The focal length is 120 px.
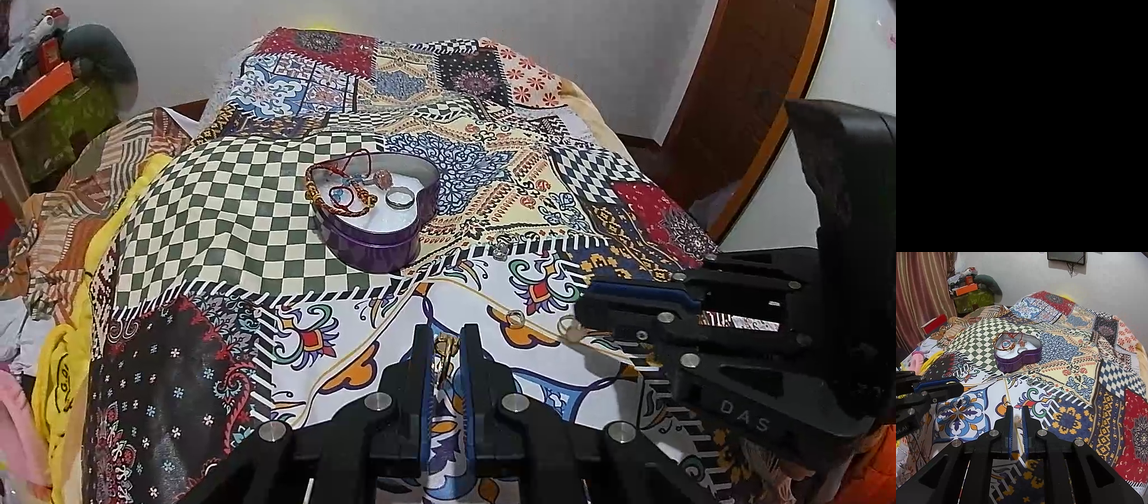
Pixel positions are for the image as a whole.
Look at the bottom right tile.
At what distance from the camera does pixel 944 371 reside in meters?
0.224

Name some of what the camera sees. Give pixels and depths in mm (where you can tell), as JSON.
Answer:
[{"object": "tin", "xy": [1019, 364], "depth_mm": 230}, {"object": "striped curtain", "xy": [908, 291]}]

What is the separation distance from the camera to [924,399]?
81 millimetres

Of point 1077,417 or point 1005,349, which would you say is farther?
point 1005,349

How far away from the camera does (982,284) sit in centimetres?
113.7

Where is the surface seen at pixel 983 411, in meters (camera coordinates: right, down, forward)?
(-0.049, 0.044, 0.146)

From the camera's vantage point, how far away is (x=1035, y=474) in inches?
3.45

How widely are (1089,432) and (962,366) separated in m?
0.263

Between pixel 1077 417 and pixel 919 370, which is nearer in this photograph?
pixel 1077 417

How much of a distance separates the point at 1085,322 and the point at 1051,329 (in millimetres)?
313

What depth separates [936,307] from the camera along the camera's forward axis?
3.820 feet

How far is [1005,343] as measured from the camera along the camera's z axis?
25.6 cm

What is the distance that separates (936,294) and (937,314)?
0.327m

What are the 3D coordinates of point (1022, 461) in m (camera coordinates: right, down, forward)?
(0.002, 0.084, 0.100)

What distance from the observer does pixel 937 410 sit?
0.455 feet

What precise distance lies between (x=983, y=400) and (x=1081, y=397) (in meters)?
0.149

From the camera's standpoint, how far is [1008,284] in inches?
48.64

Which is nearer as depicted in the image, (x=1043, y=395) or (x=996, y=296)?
(x=1043, y=395)
